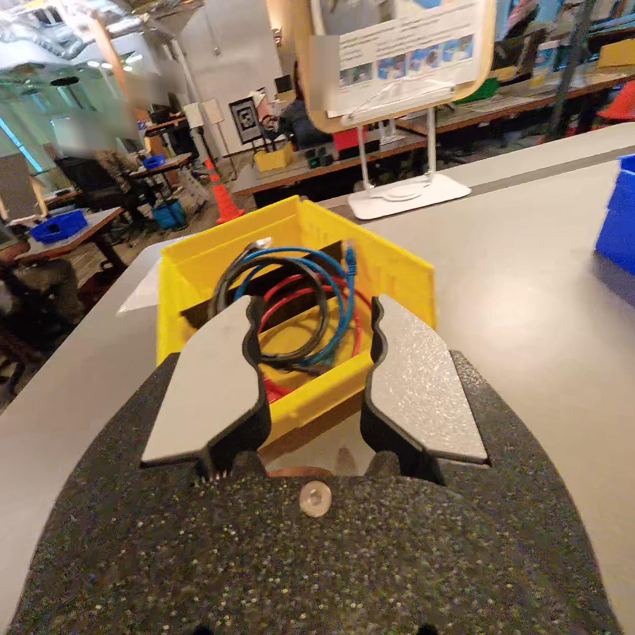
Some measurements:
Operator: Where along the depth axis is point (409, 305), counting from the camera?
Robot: Roughly 242 mm.
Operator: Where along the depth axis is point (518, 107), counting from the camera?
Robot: Roughly 1485 mm.
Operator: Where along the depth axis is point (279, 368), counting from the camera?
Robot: Roughly 264 mm.
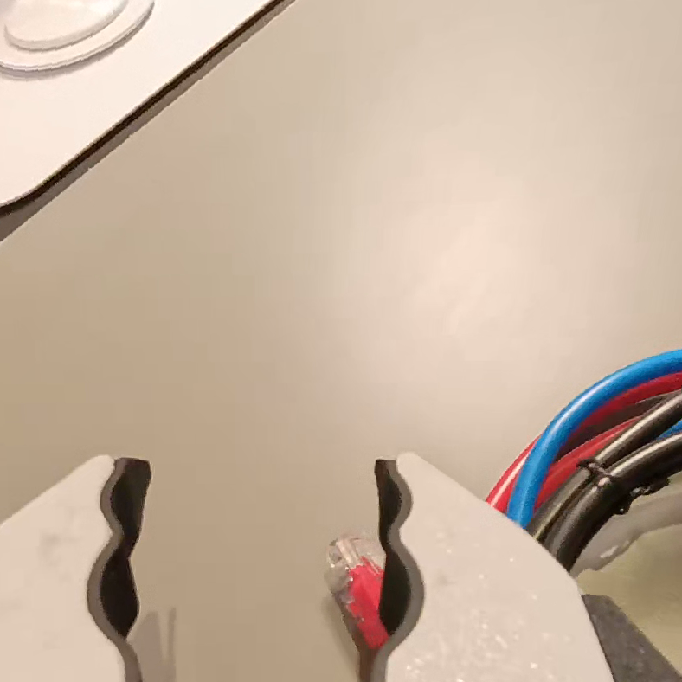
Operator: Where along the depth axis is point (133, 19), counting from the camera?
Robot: Roughly 355 mm.
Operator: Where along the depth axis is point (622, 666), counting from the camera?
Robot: Roughly 78 mm.
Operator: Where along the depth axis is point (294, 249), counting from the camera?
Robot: Roughly 253 mm.
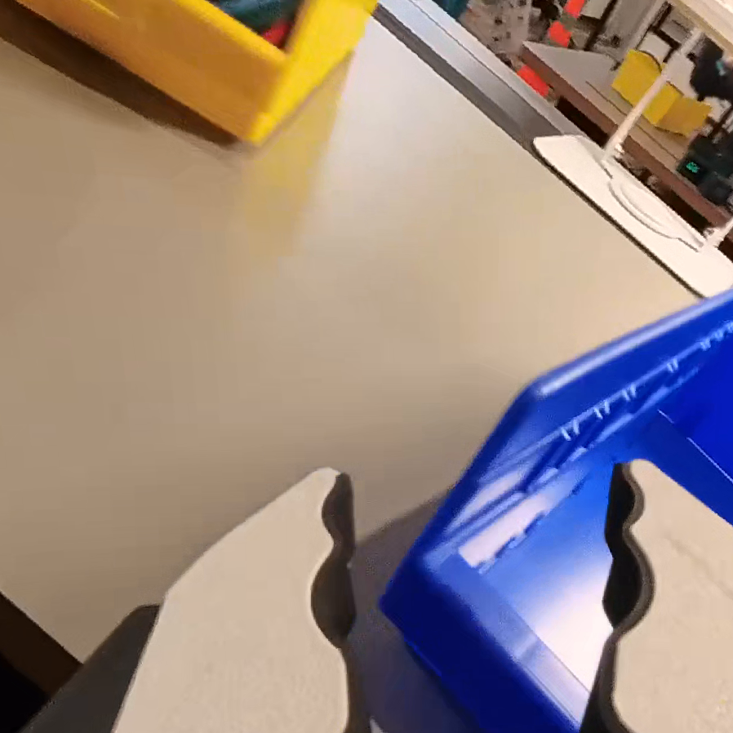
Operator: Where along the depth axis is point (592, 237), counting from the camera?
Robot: Roughly 558 mm.
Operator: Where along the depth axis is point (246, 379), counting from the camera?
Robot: Roughly 269 mm.
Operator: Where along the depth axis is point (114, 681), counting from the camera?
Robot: Roughly 79 mm.
